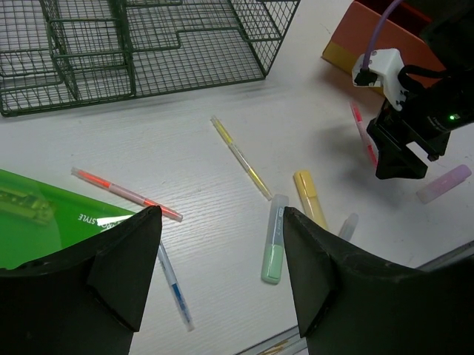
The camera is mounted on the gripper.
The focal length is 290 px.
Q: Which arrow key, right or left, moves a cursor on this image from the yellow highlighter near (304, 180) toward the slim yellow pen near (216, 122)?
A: Left.
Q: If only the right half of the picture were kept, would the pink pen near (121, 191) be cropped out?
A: Yes.
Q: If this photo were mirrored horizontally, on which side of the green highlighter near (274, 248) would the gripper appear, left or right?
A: Right.
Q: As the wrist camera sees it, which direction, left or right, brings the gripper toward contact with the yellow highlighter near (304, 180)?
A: Right.
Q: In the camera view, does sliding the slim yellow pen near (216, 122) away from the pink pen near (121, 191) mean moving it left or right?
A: Right.
